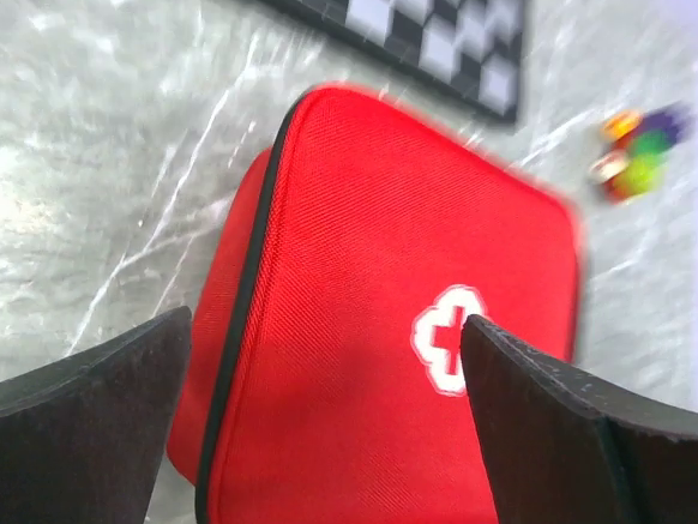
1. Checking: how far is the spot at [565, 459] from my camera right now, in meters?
0.08
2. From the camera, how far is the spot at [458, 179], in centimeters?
27
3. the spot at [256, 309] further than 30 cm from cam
Nope
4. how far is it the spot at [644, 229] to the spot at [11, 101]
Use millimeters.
665
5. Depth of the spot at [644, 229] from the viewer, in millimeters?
604
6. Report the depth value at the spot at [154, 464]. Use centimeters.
12
